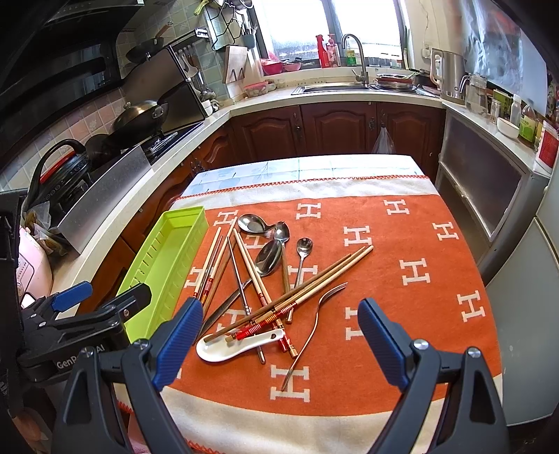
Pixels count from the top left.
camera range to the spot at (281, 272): 32cm
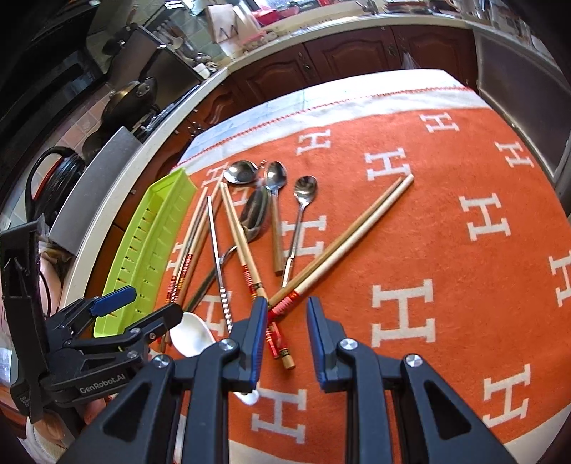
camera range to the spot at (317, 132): 27cm
